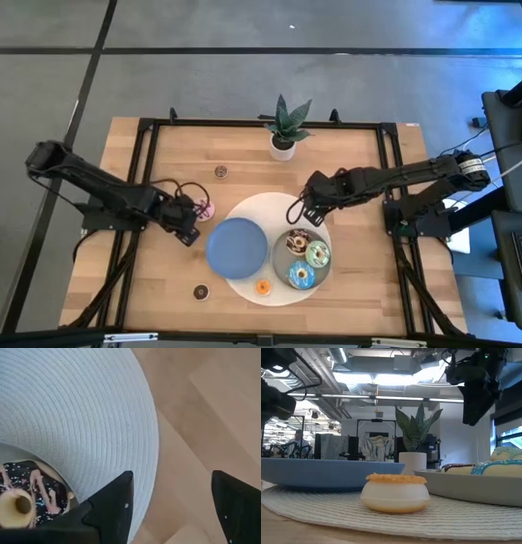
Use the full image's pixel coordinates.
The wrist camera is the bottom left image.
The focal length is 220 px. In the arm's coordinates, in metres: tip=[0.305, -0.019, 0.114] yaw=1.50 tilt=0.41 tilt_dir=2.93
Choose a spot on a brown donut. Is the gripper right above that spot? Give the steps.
Brown donut: at (15, 501)
Spot straight below the gripper: (158, 468)
Error right in the picture ~ -0.129 m
Error up in the picture ~ -0.027 m
Picture right, in the arm's axes = (cos(yaw), sin(yaw)) = (cos(1.50), sin(1.50)) = (0.071, 0.997)
Picture up, in the arm's axes = (-sin(yaw), cos(yaw)) = (-0.997, 0.071)
Move = error right * picture right + error up * picture up = -0.129 * (0.071, 0.997) + (-0.027) * (-0.997, 0.071) = (0.018, -0.131) m
Goal = tip + move = (0.305, -0.019) + (0.018, -0.131) = (0.323, -0.150) m
Length of the move = sqrt(0.018**2 + (-0.131)**2) = 0.132 m
Lined up (within 0.02 m)? 0.132 >= 0.02, so no
